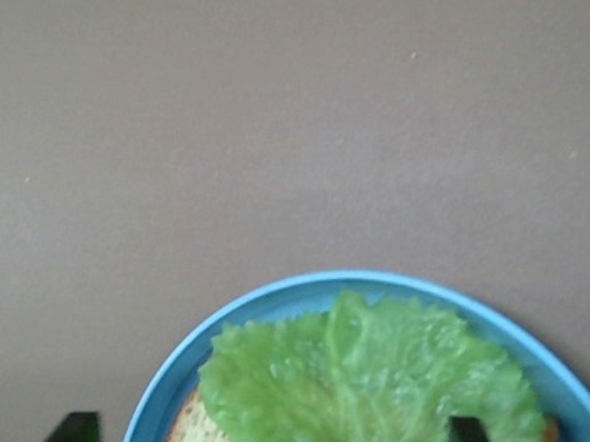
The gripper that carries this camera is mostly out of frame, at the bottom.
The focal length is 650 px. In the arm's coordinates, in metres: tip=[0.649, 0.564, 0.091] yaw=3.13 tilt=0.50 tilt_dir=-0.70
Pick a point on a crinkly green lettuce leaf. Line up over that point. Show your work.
Crinkly green lettuce leaf: at (335, 402)
Spot straight below the gripper: (353, 410)
Gap right in the picture ≈ -0.007 m
Gap up in the picture ≈ 0.002 m
Picture right, in the arm's axes = (cos(yaw), sin(yaw)) = (cos(3.13), sin(3.13)) = (-1.000, 0.012)
Picture up, in the arm's axes = (-sin(yaw), cos(yaw)) = (-0.012, -1.000)
Move = gap right × picture right + gap up × picture up = -0.007 × (-1.000, 0.012) + 0.002 × (-0.012, -1.000) = (0.007, -0.002) m
Target = tip + move = (0.649, 0.564) + (0.007, -0.002) = (0.656, 0.562) m
Length of the move = √(0.007² + (-0.002)²) = 0.007 m
Already lined up (within 0.02 m)? 0.007 < 0.02, so yes
